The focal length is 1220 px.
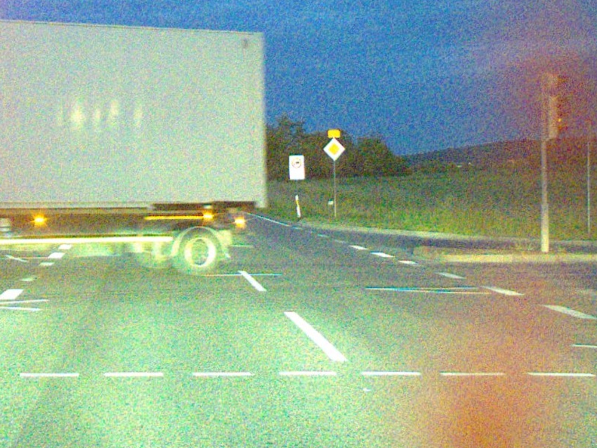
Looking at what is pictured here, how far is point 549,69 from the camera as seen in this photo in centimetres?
2663

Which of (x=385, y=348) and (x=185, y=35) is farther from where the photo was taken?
(x=185, y=35)

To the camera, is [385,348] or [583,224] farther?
[583,224]

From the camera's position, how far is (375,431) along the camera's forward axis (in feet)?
25.2

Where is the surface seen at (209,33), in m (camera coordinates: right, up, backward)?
(-1.50, 3.05, -20.41)

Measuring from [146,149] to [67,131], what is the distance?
136cm

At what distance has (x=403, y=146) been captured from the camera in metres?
46.4

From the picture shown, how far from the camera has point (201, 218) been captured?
69.2ft

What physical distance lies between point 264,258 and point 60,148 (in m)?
7.04

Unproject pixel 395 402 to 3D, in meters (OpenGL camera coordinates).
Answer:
(0.67, -1.19, -8.72)

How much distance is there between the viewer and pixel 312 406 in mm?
8566

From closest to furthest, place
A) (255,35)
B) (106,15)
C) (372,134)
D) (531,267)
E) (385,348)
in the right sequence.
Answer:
1. (385,348)
2. (106,15)
3. (255,35)
4. (531,267)
5. (372,134)

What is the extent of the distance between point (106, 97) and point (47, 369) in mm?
10110

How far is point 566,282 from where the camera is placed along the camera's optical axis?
20.2 m

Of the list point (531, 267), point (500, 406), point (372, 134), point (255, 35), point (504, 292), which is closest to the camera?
point (500, 406)

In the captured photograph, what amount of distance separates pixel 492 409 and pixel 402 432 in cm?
110

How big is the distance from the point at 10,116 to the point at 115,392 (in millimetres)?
10839

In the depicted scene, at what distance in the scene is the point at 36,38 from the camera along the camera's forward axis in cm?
1901

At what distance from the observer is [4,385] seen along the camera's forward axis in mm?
9036

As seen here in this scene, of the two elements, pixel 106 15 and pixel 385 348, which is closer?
pixel 385 348

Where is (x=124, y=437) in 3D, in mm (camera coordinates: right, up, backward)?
(-1066, -1248, -7468)

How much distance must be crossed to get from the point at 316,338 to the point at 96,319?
9.51 ft

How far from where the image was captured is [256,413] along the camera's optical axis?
8.17m
